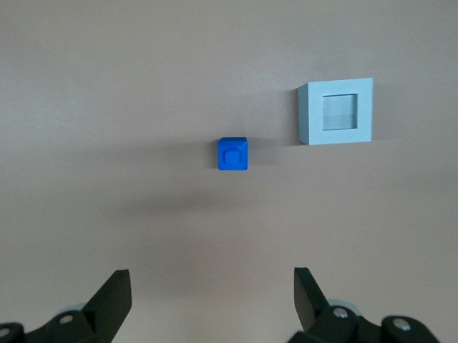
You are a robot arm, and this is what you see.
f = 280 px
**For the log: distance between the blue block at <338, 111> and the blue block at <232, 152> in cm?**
Approximately 16.8 cm.

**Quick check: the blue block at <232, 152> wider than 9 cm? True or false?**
False.

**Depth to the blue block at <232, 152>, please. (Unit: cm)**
Approximately 41.2 cm.

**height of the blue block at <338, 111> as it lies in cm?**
Approximately 8.3 cm.

